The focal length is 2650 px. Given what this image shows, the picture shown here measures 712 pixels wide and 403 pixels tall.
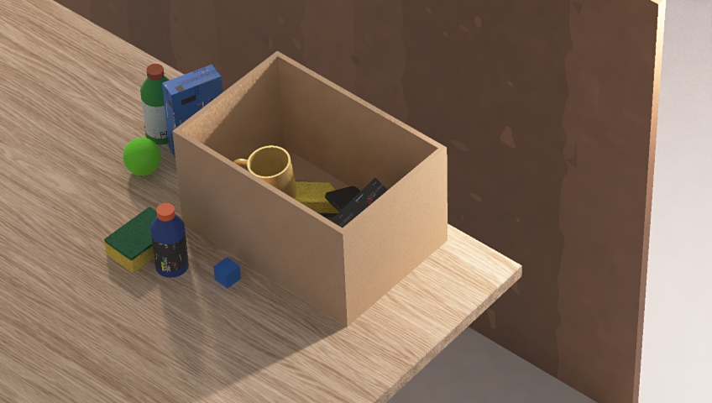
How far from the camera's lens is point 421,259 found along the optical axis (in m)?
4.505

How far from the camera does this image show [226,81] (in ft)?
17.934

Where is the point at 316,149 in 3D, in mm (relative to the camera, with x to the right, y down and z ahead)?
(-70, -90, 4649)

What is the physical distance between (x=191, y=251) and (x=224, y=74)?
3.194 feet

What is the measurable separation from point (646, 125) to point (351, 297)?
649 millimetres

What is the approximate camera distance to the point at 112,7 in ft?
18.355

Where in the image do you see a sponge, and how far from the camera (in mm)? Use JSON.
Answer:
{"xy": [133, 242], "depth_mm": 4513}

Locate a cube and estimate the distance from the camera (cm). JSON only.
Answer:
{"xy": [227, 272], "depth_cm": 446.3}

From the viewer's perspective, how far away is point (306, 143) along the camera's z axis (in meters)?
4.660

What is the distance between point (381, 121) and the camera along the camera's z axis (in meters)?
4.459

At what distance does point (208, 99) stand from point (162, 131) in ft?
0.410

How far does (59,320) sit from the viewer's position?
174.81 inches

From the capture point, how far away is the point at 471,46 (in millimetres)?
4845

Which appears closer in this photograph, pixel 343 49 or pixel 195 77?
pixel 195 77

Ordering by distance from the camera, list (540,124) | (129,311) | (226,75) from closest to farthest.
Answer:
(129,311), (540,124), (226,75)

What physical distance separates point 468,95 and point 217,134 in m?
0.607

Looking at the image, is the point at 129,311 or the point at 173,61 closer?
the point at 129,311

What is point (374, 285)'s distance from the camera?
4.416 metres

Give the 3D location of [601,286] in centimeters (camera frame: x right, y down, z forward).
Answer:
(46.3, 16.1, 500.2)
